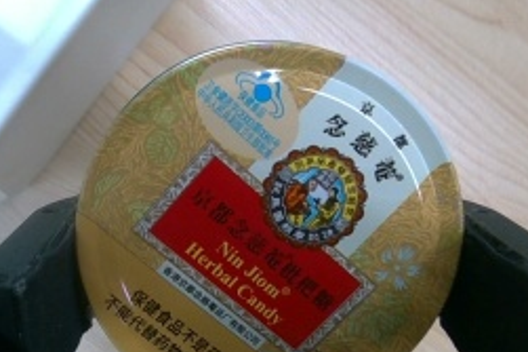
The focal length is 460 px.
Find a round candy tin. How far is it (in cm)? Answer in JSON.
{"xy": [270, 205], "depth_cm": 7.8}
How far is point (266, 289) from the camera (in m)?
0.081
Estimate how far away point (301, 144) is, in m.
0.076
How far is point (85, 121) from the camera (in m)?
0.231
